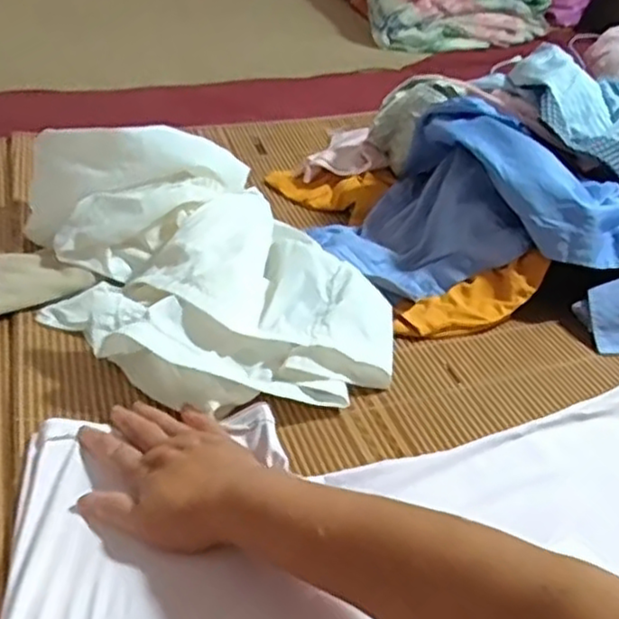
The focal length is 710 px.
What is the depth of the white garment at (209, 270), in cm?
71.4
